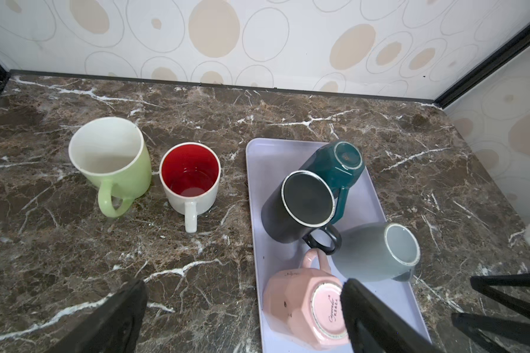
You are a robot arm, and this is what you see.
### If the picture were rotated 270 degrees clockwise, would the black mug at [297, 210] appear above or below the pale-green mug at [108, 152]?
Above.

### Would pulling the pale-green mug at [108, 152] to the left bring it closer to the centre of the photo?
No.

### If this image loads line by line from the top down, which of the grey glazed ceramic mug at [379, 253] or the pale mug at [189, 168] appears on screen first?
The pale mug.

